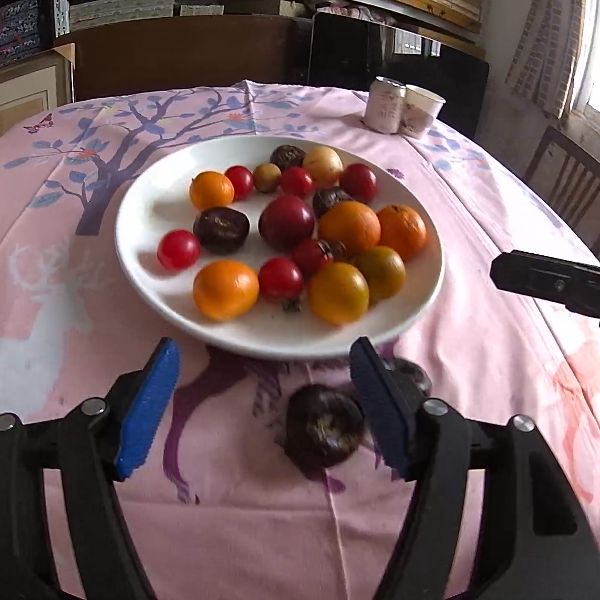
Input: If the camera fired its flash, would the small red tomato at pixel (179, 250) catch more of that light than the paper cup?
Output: Yes
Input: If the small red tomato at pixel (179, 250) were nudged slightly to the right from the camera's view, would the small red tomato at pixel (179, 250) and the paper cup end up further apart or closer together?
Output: Closer together
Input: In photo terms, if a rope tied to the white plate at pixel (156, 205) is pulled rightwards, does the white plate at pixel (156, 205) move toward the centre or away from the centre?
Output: Toward the centre
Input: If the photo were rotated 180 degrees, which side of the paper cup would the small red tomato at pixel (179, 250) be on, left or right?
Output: Right
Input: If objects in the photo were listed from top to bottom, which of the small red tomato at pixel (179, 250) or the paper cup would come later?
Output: The small red tomato
